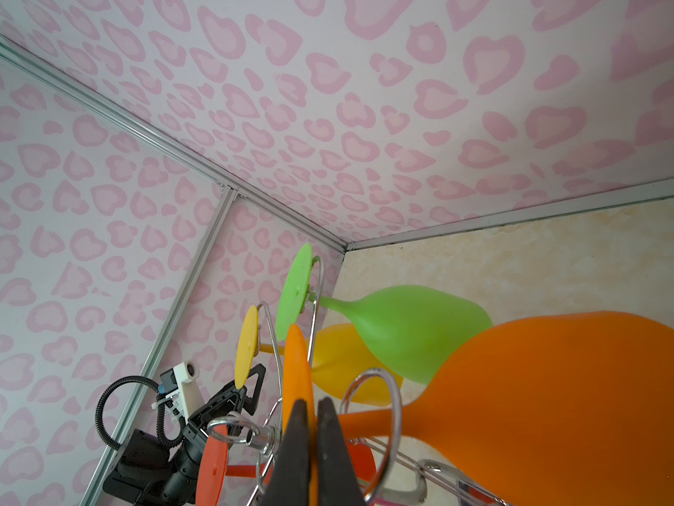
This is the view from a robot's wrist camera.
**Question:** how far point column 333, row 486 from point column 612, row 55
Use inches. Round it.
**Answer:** 16 inches.

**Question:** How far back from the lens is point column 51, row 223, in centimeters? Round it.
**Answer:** 58 centimeters.

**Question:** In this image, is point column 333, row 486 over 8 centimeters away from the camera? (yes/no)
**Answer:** No.

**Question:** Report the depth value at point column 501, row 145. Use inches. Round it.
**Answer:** 16 inches.

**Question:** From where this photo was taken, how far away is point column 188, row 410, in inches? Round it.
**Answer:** 16 inches.

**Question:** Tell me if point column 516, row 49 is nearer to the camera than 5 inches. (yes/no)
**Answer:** No.

